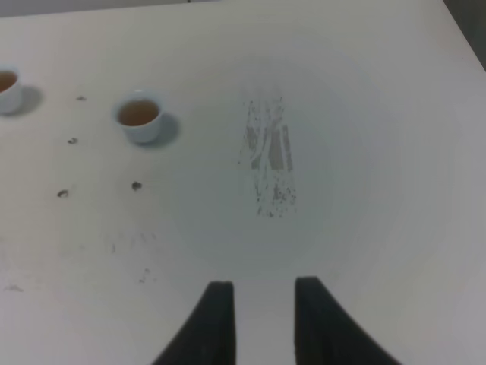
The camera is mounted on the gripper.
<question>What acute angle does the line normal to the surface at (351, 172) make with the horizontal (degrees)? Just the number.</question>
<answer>90</answer>
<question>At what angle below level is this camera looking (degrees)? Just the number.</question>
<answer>50</answer>
